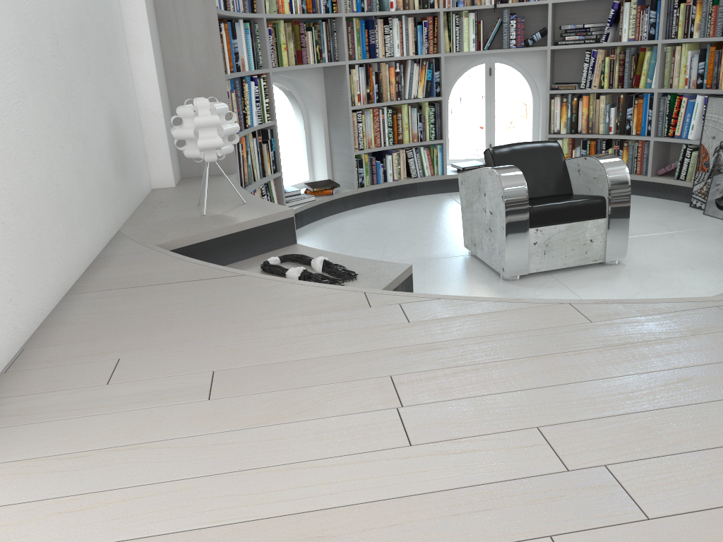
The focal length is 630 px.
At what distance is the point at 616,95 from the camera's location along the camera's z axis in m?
5.63

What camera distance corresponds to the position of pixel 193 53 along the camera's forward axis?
3.67m

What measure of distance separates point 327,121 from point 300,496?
194 inches

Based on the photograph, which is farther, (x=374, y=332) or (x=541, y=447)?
(x=374, y=332)

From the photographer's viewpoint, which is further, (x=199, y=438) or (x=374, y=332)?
(x=374, y=332)

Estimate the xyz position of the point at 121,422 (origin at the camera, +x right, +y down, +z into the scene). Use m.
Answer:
(-0.50, 0.35, 1.29)

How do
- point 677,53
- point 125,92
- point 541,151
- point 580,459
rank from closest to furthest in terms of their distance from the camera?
point 580,459 → point 125,92 → point 541,151 → point 677,53

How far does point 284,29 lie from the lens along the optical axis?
4.83 meters

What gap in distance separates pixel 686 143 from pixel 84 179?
15.1 ft

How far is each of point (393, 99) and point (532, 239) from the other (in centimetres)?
245

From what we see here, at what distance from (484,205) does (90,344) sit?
272 cm

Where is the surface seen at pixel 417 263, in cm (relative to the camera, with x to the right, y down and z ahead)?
(37, 8, 416)

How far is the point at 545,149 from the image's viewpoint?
4.15m

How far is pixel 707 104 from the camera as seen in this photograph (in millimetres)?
4759

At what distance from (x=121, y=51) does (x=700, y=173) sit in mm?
4229

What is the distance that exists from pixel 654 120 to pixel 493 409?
4696mm

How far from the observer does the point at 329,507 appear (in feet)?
3.33

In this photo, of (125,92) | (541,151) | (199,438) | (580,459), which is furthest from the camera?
(541,151)

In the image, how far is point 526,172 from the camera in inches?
161

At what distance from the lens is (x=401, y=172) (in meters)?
5.87

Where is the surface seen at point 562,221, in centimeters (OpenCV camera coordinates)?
(119, -18, 371)

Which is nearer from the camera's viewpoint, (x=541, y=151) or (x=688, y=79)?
(x=541, y=151)

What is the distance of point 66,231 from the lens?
212cm
